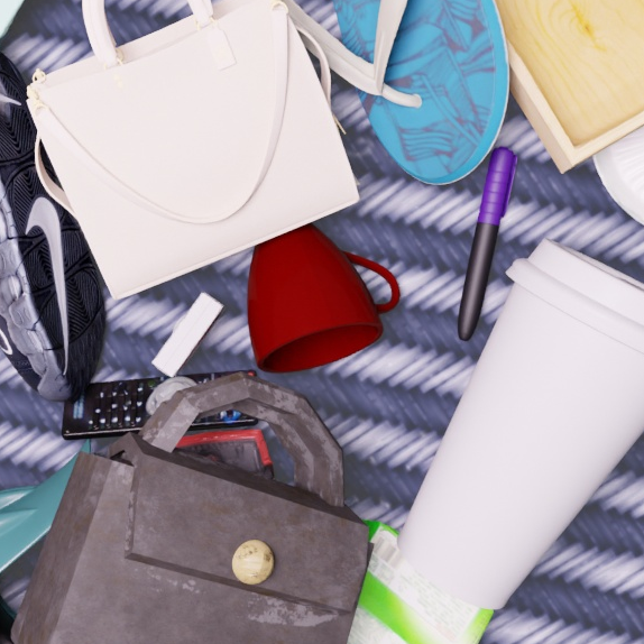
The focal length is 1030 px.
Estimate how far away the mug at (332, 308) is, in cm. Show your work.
Edge pixels: (247, 298), (400, 298)
Real span: about 10.3 cm
Span in the image = 400 - 247 = 153 px
Distance from the camera = focal length * real span / span in the image = 1030 * 10.3 / 153 = 69.3 cm
